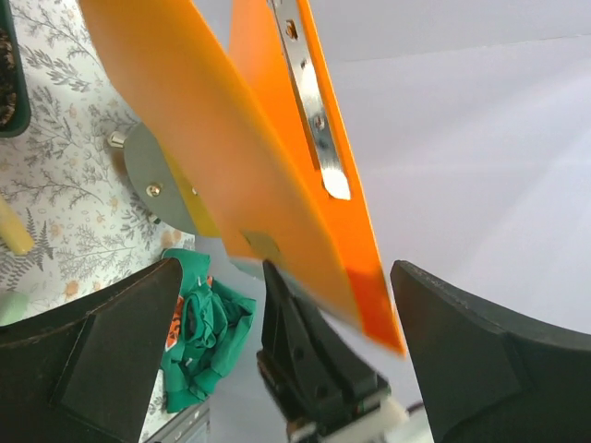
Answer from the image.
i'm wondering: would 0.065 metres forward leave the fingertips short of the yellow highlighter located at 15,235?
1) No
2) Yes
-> 2
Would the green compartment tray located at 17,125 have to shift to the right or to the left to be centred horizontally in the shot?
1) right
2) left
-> 1
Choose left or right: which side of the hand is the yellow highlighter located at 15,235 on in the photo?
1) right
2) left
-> 2
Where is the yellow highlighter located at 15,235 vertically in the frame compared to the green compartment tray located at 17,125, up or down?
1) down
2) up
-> 1
